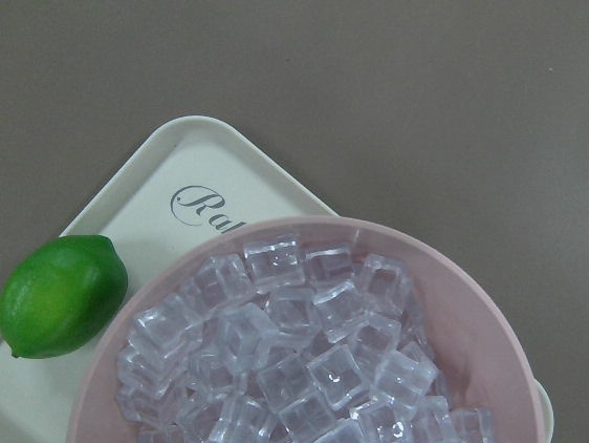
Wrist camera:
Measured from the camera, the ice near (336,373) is 9 inches away.
